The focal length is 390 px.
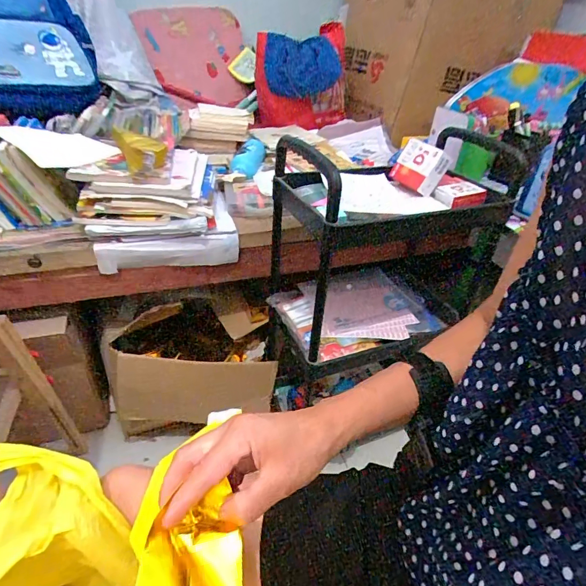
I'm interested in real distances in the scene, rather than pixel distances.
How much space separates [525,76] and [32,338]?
1.188 m

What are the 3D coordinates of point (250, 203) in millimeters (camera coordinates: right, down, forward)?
(-90, -189, 829)

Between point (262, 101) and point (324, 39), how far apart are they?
0.303m

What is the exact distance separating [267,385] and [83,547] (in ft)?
1.693

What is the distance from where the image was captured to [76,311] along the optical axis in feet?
2.515

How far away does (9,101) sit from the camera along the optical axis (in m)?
0.845

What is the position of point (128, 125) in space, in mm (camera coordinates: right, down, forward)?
(-439, -448, 1053)

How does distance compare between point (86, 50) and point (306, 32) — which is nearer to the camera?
point (86, 50)

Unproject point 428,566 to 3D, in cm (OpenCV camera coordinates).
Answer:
(11.0, 22.2, 31.9)

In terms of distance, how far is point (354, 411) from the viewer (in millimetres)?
320

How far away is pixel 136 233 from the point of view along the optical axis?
2.335ft

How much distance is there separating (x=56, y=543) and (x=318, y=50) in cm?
138.4

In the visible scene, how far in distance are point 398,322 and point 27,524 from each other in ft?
2.246

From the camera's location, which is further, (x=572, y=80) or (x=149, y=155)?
(x=572, y=80)

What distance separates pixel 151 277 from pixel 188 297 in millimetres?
95

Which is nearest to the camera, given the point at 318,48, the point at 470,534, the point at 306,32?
the point at 470,534

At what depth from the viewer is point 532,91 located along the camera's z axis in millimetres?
928

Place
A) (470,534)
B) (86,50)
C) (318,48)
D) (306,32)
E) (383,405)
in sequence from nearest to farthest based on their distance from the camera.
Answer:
(470,534)
(383,405)
(86,50)
(318,48)
(306,32)

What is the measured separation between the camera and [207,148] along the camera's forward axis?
1.002 meters

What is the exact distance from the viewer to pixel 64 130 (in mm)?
873

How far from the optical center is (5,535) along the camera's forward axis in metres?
0.341

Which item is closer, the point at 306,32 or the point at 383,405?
the point at 383,405

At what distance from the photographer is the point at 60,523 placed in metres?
0.346
